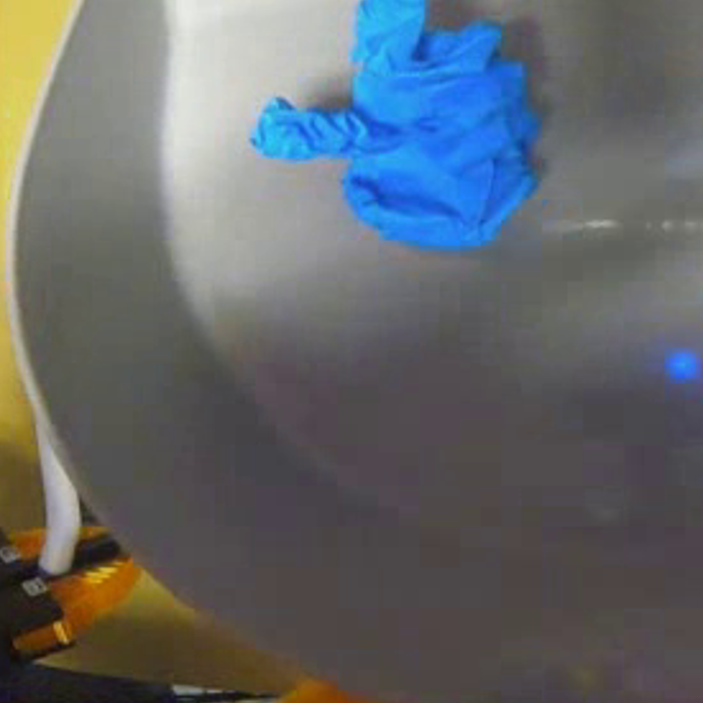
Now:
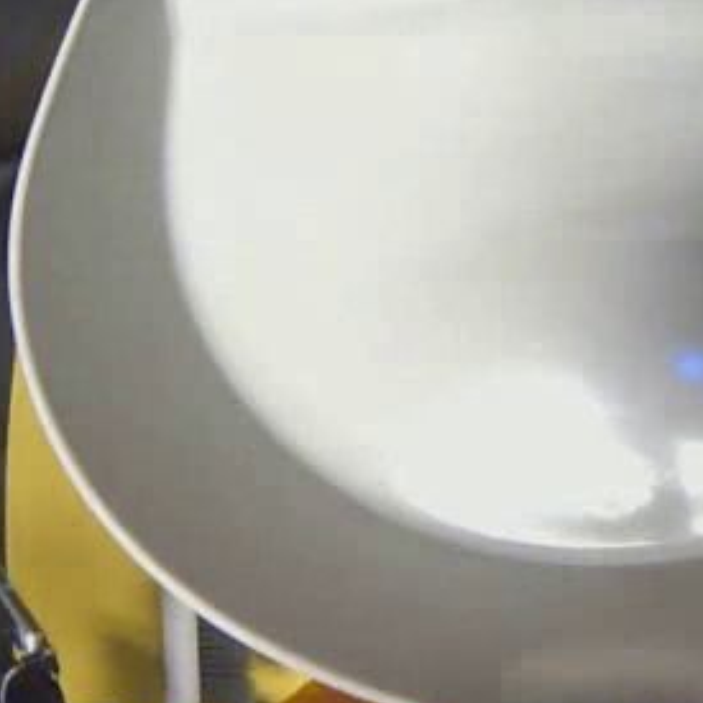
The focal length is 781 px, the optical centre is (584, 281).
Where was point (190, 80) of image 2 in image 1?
moved
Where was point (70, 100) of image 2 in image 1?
moved
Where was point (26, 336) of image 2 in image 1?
moved
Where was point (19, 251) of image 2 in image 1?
moved
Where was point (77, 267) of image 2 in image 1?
moved
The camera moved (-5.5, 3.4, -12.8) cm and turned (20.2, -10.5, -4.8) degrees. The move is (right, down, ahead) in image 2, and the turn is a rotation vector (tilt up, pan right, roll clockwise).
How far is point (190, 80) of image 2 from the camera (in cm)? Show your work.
Same point in image 1: it moved, so can't triangulate
Estimated depth ≈ 15.8 cm
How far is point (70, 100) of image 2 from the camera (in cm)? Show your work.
Same point in image 1: it moved, so can't triangulate
Estimated depth ≈ 13.1 cm
